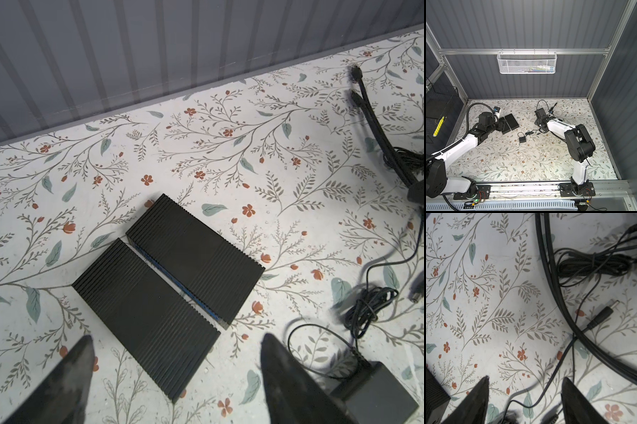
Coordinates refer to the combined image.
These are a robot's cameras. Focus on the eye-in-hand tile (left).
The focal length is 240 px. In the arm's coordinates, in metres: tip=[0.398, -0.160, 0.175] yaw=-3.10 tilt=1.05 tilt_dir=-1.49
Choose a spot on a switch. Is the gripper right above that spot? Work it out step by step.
Switch: at (195, 259)
Going straight down, the gripper lands at: (185, 365)
Error right in the image: about 0.014 m
Error up in the image: about 0.089 m
Image right, in the arm's axes = (cos(yaw), sin(yaw)) = (cos(-3.10), sin(-3.10)) = (-0.999, -0.042)
Image up, in the arm's axes = (-sin(yaw), cos(yaw)) = (0.042, -0.999)
Move = error right * image right + error up * image up = 0.014 * (-0.999, -0.042) + 0.089 * (0.042, -0.999) = (-0.010, -0.089) m
Goal = tip + move = (0.398, -0.160) + (-0.010, -0.089) = (0.388, -0.249) m
Length of the move = sqrt((-0.010)^2 + (-0.089)^2) = 0.090 m
Lined up (within 0.02 m)? 0.090 >= 0.02, so no
